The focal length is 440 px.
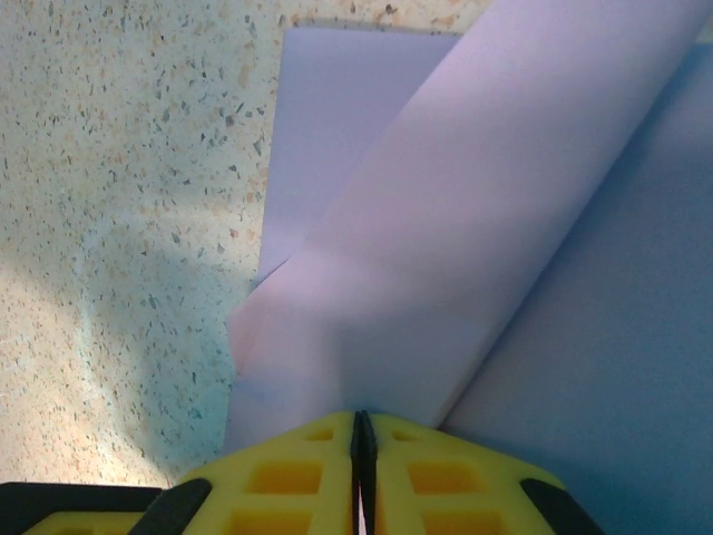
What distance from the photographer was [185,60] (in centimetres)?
11.6

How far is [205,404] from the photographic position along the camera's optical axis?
13.1cm

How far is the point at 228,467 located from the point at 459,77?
7.1cm

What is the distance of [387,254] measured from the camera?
8.1 cm

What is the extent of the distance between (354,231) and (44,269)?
18.0 centimetres

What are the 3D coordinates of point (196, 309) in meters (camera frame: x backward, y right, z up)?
(-0.127, -0.047, -0.011)

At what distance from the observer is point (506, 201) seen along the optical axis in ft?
0.218

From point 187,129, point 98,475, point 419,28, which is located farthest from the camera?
point 98,475

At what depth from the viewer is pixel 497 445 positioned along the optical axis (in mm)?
77

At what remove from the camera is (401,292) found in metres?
0.080

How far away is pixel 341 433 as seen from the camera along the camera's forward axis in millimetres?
79

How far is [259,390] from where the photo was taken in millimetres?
112

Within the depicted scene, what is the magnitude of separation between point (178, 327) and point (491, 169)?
0.106m

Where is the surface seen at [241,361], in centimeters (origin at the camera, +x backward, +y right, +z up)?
(-11.6, -3.1, -2.4)

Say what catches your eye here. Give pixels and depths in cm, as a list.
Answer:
- table (134, 167): 13.9 cm

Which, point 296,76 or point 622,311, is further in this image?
point 296,76

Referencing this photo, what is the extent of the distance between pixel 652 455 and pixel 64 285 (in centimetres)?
20.8

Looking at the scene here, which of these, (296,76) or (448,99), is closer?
(448,99)
